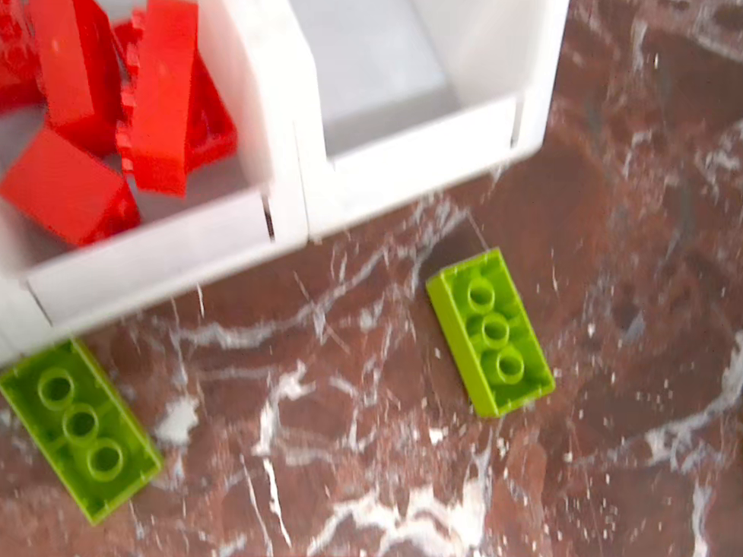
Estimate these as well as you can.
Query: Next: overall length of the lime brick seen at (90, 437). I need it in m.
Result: Best guess, 0.063 meters.
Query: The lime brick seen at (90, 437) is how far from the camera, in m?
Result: I'd say 0.199 meters.
